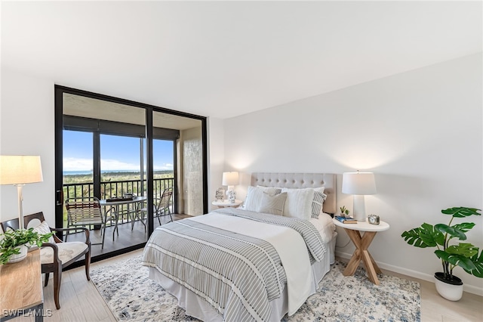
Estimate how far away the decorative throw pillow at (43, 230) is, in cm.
233.8
